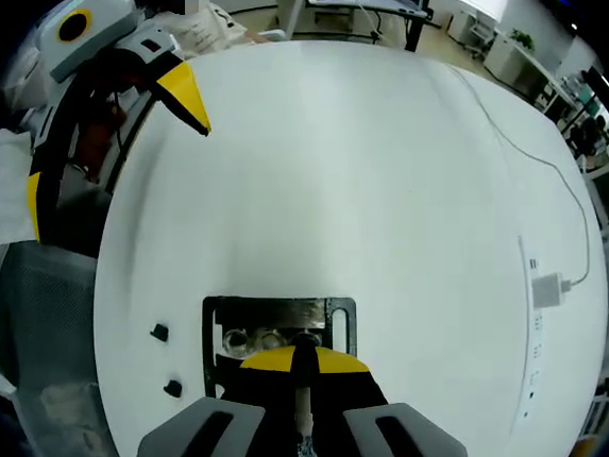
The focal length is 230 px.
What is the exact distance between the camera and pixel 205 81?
0.316m

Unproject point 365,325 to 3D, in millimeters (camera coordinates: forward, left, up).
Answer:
(182, -54, -85)

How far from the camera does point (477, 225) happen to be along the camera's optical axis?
0.702 ft

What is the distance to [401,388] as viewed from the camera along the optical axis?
6.24 inches

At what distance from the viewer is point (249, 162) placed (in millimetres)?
243

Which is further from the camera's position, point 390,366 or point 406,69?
point 406,69

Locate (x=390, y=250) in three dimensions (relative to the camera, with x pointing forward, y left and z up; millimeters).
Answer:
(206, -83, -20)

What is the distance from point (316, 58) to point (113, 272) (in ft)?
1.515

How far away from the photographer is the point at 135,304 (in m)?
0.186

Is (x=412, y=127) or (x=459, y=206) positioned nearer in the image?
(x=459, y=206)

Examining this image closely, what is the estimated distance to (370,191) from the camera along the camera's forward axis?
0.746ft

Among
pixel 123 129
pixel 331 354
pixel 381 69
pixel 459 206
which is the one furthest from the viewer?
pixel 123 129

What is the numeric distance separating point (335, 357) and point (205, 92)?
397 millimetres

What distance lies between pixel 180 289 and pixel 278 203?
132mm

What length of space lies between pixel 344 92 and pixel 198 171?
0.761 feet

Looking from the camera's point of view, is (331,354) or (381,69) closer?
(331,354)

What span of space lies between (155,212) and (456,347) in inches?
14.31

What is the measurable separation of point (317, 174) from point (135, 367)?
29.7 centimetres

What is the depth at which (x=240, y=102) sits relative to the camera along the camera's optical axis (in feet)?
0.932

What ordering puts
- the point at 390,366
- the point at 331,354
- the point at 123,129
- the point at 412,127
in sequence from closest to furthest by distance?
the point at 331,354 < the point at 390,366 < the point at 412,127 < the point at 123,129

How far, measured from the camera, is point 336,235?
21.2 centimetres

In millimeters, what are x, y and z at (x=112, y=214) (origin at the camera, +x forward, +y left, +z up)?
(227, 263, 24)

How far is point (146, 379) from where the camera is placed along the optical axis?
15.6cm
